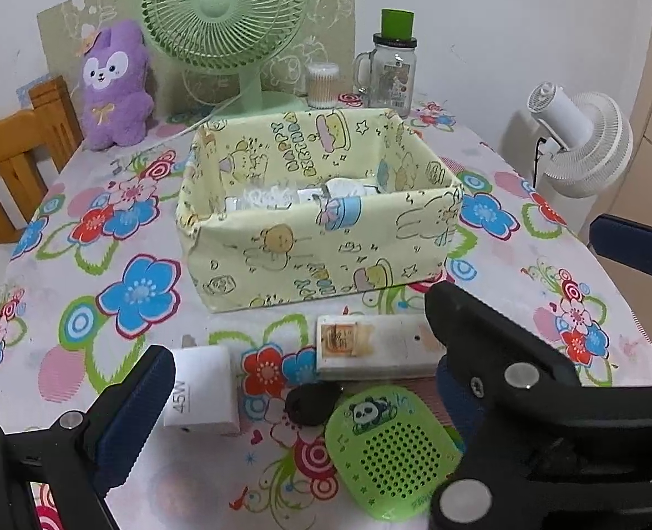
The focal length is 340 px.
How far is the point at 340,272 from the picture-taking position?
0.25 metres

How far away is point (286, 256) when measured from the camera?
22.6 centimetres

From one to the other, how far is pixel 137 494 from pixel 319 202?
0.23m

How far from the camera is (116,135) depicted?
0.46 meters

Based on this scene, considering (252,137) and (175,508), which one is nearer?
(175,508)

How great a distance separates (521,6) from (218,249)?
2.775 ft

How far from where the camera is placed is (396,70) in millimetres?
472

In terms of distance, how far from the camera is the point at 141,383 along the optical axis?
0.09 meters

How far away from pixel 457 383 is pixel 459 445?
16.6 cm

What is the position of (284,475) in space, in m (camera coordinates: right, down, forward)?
(-0.024, 0.132, 0.183)

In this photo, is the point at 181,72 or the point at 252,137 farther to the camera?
the point at 181,72

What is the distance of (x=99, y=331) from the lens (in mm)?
245

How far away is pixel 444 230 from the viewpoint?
245 mm

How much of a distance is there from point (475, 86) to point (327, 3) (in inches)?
15.59

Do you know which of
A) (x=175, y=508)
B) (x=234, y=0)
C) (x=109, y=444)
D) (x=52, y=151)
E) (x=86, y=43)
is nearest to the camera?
(x=109, y=444)

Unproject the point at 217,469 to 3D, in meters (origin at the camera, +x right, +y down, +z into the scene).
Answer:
(-0.067, 0.131, 0.182)

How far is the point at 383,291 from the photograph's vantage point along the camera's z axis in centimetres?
28.7

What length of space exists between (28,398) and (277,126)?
0.34m

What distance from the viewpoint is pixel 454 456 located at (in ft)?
0.60

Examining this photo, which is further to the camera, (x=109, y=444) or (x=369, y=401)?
(x=369, y=401)

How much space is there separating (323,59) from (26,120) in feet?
1.97

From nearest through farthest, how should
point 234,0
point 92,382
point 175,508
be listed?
point 175,508 < point 92,382 < point 234,0

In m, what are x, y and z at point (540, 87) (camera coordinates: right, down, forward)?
(0.500, -0.396, 0.589)
